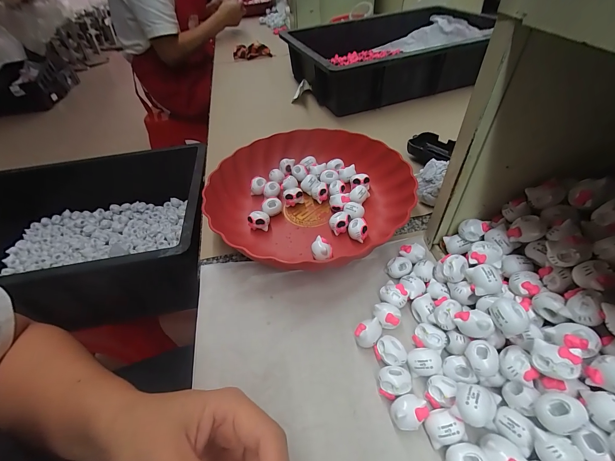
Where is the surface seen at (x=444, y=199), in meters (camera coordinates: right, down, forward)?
(0.131, -0.029, 0.276)

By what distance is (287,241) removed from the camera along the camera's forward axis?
342 millimetres

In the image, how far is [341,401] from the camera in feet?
0.754

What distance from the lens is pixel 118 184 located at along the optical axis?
2.421ft

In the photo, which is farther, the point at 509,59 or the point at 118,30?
the point at 118,30

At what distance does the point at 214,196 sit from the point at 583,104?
0.357 metres

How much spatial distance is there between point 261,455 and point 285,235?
0.234 meters

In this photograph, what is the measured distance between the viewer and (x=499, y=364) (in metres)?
0.209

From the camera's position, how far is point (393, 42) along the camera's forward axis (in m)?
0.790

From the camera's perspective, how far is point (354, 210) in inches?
13.52

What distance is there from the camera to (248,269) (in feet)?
1.035

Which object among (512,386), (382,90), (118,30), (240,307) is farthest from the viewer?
(118,30)

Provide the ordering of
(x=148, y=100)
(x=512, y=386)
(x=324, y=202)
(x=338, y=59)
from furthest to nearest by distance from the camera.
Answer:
(x=148, y=100) > (x=338, y=59) > (x=324, y=202) > (x=512, y=386)

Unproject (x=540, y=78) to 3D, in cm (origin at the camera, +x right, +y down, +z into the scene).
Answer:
(16.4, -10.7, 20.3)

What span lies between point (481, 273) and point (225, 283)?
24.3 cm

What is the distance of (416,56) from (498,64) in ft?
1.304

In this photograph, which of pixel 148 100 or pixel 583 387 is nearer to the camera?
pixel 583 387

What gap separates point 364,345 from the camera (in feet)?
0.816

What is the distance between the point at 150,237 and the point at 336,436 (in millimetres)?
624

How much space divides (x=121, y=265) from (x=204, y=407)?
0.369 metres

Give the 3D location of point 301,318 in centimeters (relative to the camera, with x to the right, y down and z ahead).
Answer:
(-0.6, 8.6, 28.1)

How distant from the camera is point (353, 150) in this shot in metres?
0.413
